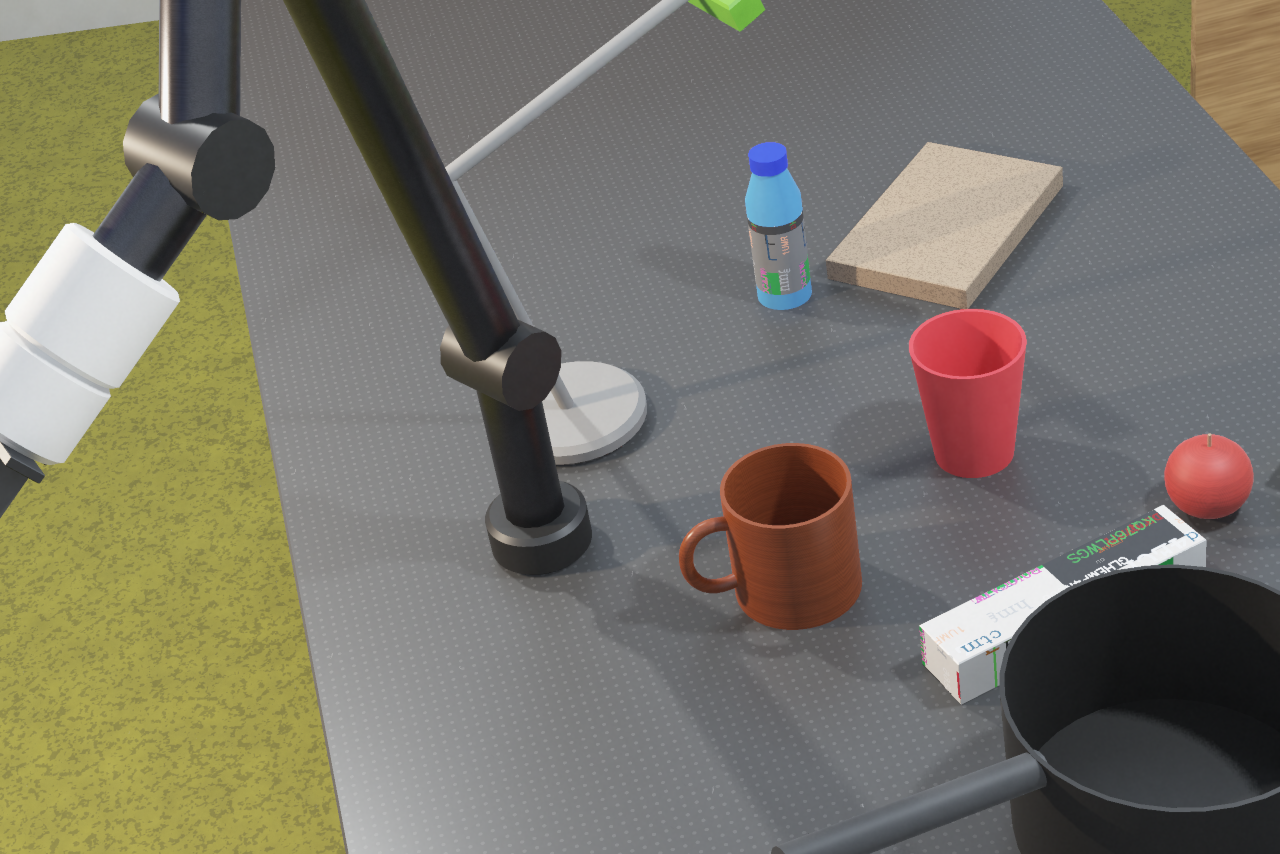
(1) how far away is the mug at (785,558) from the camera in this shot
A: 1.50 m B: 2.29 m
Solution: A: 1.50 m
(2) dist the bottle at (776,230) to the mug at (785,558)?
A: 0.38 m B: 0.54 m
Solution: A: 0.38 m
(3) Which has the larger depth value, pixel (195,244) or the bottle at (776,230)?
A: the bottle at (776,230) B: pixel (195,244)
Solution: B: pixel (195,244)
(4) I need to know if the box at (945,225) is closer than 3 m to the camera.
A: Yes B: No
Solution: A: Yes
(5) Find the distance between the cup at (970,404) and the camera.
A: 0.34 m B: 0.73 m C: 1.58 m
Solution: C: 1.58 m
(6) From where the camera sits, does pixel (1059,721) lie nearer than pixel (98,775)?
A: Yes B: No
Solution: A: Yes
